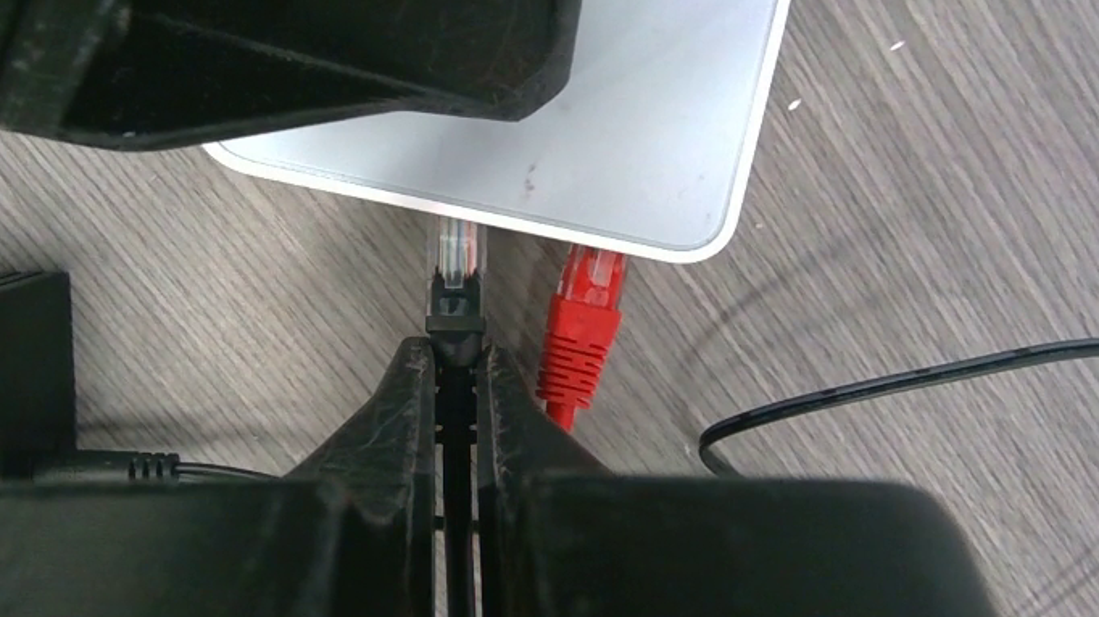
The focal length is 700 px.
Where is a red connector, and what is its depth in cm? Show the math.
Position in the image: (585, 316)
Edge pixels: (547, 330), (609, 346)
Apparent size = √((609 − 547)² + (346 − 330)²) = 64 px
Physical size ≈ 1.3 cm
Depth = focal length × physical size / apparent size = 700 × 1.3 / 64 = 14.2 cm
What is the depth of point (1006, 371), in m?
0.170
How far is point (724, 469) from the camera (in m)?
0.166
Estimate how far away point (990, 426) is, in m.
0.171
